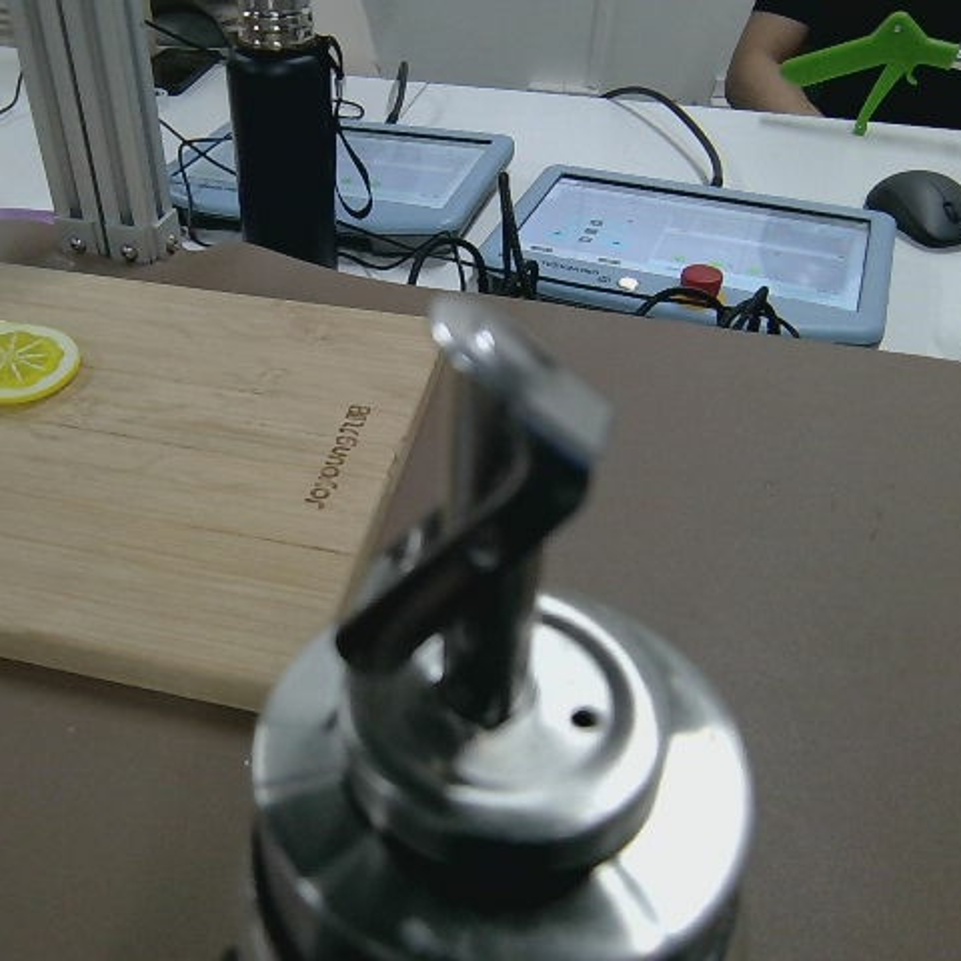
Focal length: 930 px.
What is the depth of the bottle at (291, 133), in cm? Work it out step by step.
True span ≈ 6.8 cm
Opposite edges: (235, 137), (335, 130)
Apparent span = sqrt((335 - 235)^2 + (137 - 130)^2) = 100 px
Depth = focal length * true span / apparent span = 930 * 6.8 / 100 = 63.2 cm
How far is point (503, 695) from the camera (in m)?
0.164
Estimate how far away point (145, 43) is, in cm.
48.3
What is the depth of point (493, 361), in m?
0.140
